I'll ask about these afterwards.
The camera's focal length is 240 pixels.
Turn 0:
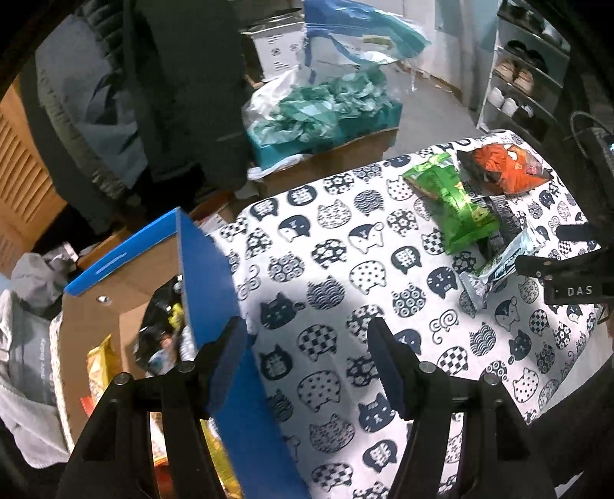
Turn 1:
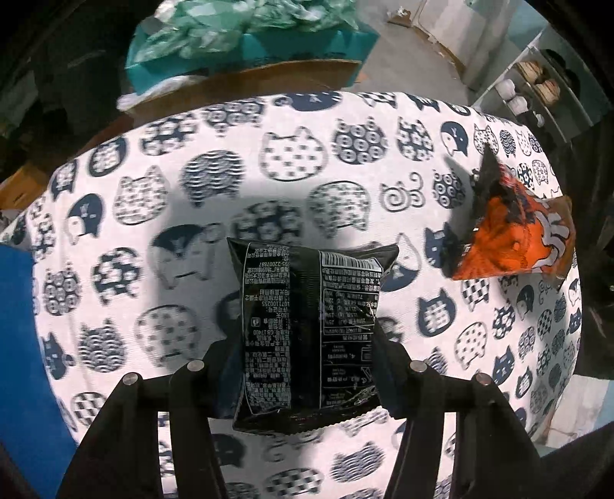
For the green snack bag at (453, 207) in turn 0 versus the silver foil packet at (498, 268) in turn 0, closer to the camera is the silver foil packet.
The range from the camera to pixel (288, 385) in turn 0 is 198 millimetres.
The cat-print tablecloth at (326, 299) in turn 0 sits 239 millimetres from the camera.
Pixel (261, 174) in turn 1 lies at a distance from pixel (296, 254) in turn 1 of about 64 millimetres.
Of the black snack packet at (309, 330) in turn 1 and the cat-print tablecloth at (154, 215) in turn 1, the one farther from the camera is the cat-print tablecloth.
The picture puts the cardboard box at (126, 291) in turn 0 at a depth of 240 millimetres.
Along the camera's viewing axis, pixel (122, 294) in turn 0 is 242 millimetres out.
